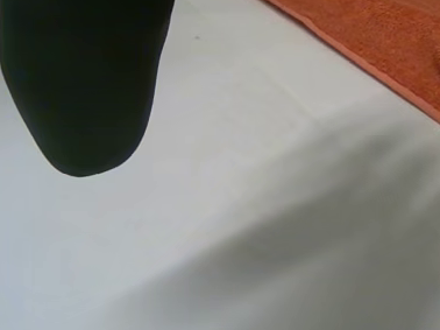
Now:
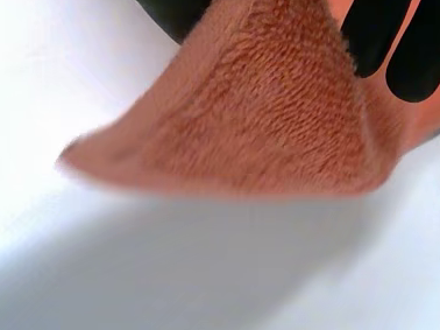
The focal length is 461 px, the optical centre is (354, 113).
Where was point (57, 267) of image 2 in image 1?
out of view
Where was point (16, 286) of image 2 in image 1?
out of view
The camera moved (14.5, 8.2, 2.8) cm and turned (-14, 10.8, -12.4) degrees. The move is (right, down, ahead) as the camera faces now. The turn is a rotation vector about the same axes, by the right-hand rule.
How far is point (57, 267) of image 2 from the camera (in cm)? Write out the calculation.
Match in image 1: out of view, so can't triangulate
Estimated depth ≈ 15.9 cm
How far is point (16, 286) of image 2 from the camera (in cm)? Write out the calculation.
Match in image 1: out of view, so can't triangulate
Estimated depth ≈ 15.2 cm
